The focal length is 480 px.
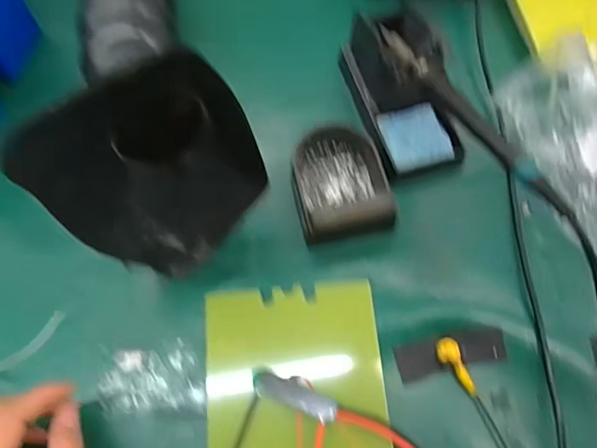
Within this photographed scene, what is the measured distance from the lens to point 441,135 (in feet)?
1.435

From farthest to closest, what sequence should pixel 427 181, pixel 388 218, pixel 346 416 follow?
pixel 427 181
pixel 388 218
pixel 346 416

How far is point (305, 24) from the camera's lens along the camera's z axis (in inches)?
21.92

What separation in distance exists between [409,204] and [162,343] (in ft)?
0.786

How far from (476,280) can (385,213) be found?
0.314 feet

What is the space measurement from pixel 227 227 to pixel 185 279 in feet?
0.181

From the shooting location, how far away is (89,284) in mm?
388

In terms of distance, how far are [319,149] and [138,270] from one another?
192 mm

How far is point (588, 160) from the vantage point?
1.352 ft

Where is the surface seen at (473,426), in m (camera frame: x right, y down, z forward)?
(0.129, 0.150, 0.343)

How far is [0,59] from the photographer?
0.445 m

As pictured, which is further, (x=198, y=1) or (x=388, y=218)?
(x=198, y=1)

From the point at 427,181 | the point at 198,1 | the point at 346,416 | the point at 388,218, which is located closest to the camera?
the point at 346,416

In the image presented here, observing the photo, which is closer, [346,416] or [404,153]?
[346,416]

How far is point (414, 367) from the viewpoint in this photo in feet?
1.185

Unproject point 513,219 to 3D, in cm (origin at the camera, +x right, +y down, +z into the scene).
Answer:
(18.4, -0.3, 41.3)

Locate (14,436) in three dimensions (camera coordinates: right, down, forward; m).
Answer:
(-0.175, 0.131, 0.280)

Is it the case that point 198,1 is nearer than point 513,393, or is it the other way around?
point 513,393

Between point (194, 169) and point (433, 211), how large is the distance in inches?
8.23

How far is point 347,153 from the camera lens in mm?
440

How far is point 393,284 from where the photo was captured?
1.265ft

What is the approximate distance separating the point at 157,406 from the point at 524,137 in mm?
366

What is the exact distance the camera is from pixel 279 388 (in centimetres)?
34.9
